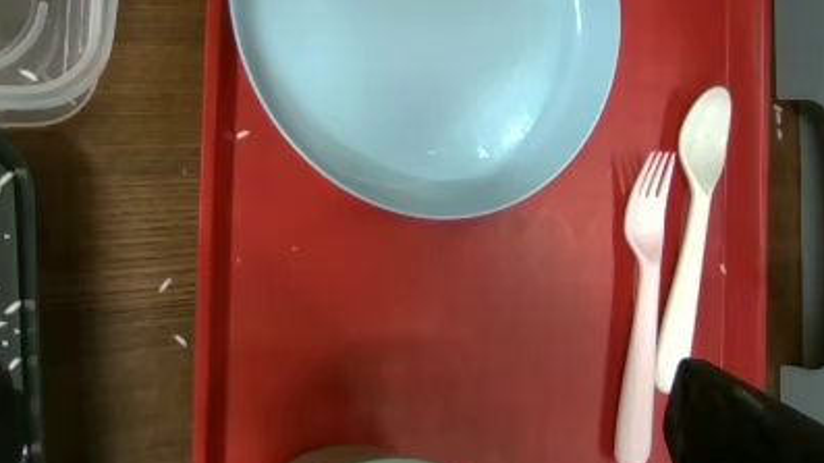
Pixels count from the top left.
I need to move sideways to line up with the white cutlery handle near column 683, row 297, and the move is 172 mm right.
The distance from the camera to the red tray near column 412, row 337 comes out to 297 mm.
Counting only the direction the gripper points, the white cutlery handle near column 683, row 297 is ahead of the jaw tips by 204 mm.
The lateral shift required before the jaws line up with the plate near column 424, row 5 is 35 mm right.
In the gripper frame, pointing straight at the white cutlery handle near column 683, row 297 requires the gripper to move down.
